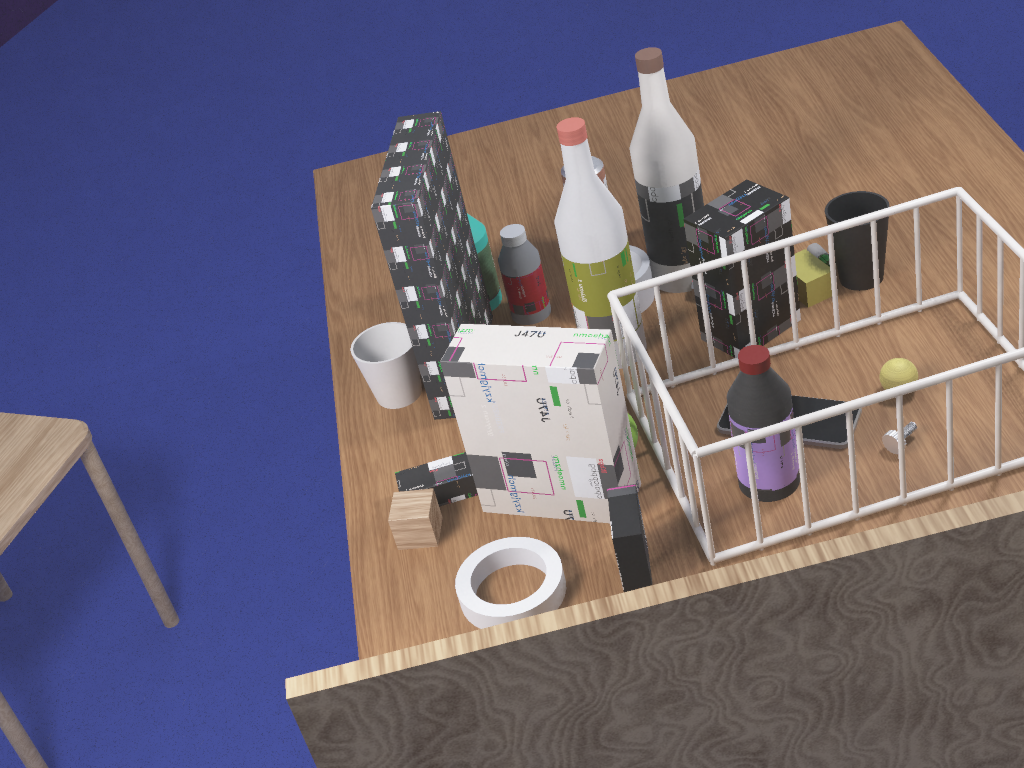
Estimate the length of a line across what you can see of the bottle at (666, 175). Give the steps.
True span ≈ 27.3 cm
Opposite edges: (646, 48), (682, 269)
Span in the image = √((682 − 646)² + (269 − 48)²) = 224 px
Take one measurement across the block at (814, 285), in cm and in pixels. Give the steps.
True span ≈ 6.0 cm
Opposite edges: (811, 254), (816, 303)
Span in the image = √((816 − 811)² + (303 − 254)²) = 49 px
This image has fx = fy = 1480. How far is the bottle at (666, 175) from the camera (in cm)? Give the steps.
Distance from the camera = focal length × true span ÷ span in the image = 1480 × 27.3 ÷ 224 = 180.4 cm
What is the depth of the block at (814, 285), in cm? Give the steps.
Distance from the camera = focal length × true span ÷ span in the image = 1480 × 6.0 ÷ 49 = 181.2 cm
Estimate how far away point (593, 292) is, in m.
1.637
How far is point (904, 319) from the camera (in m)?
1.670
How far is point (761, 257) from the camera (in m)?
1.617
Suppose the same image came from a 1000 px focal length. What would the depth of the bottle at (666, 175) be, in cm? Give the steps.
Distance from the camera = focal length × true span ÷ span in the image = 1000 × 27.3 ÷ 224 = 121.9 cm
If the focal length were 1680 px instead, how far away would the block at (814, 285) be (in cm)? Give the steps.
Distance from the camera = focal length × true span ÷ span in the image = 1680 × 6.0 ÷ 49 = 205.7 cm
